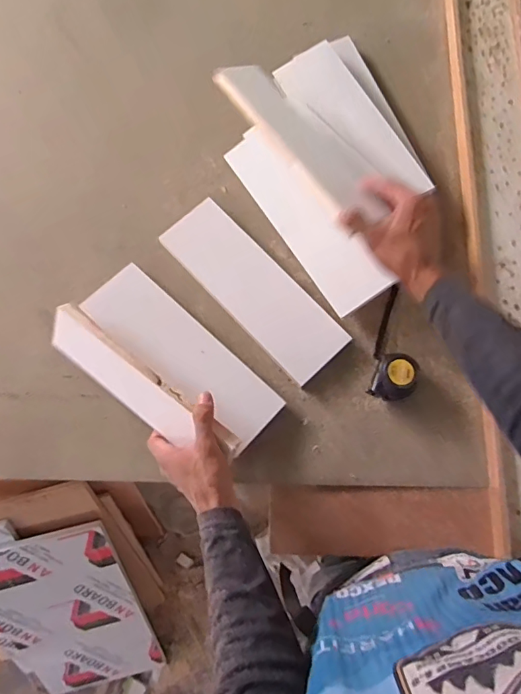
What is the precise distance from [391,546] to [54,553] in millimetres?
772

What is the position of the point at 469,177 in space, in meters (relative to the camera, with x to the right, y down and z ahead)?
(0.317, -0.257, 0.725)

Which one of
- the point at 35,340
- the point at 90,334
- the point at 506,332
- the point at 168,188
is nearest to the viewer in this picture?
the point at 506,332

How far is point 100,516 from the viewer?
1050 mm

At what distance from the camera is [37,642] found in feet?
3.743

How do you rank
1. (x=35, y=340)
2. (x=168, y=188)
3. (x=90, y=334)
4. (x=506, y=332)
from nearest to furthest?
1. (x=506, y=332)
2. (x=90, y=334)
3. (x=35, y=340)
4. (x=168, y=188)

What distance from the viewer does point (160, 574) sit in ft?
4.179

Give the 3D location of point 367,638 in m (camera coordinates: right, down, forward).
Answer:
(0.093, 0.252, 0.416)

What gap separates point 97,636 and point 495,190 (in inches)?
50.96

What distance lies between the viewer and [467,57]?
0.789 metres

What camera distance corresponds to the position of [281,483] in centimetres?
63.8

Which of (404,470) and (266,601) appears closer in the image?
(266,601)

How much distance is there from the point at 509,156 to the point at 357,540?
0.611m

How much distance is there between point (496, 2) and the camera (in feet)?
2.650

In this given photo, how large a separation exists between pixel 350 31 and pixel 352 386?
2.005 feet

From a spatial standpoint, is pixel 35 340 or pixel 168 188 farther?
pixel 168 188

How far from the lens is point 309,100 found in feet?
2.405

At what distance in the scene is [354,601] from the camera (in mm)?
472

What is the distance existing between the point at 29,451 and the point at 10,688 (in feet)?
3.316

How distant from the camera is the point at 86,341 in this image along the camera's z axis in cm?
61.8

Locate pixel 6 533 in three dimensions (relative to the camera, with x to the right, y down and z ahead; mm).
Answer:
(-536, 395, 1013)

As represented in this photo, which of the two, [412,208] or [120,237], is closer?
[412,208]

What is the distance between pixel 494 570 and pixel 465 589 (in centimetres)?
3.5
